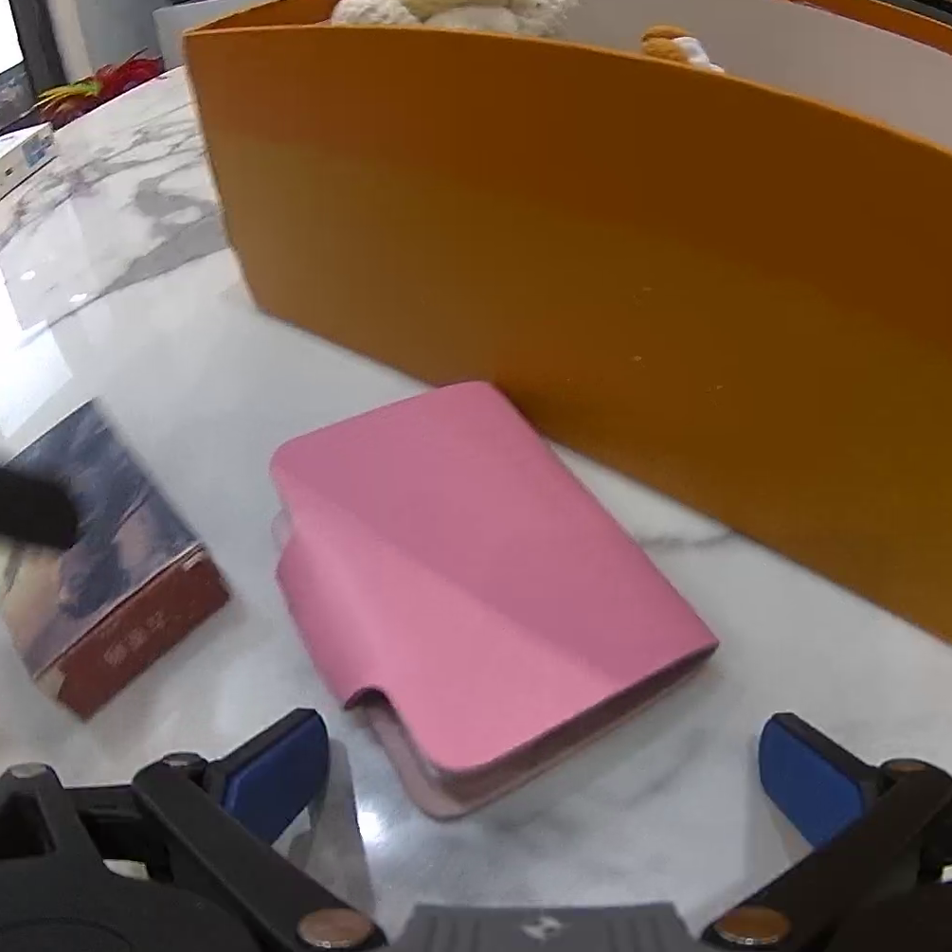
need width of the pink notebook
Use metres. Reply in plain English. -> It's about 0.075m across.
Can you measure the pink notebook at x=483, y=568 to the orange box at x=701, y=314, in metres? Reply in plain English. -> Somewhere around 0.071m.
